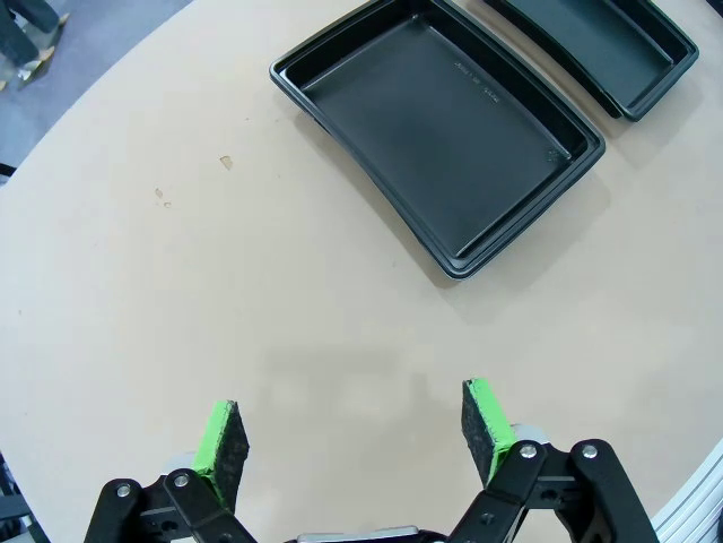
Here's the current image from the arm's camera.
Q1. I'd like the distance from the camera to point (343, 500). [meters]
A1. 0.231

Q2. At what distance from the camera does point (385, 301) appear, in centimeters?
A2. 24.8

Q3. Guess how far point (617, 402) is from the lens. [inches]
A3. 8.8

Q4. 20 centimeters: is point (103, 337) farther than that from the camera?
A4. yes

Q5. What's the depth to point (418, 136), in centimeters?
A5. 26.0

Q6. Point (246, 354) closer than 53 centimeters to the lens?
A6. yes

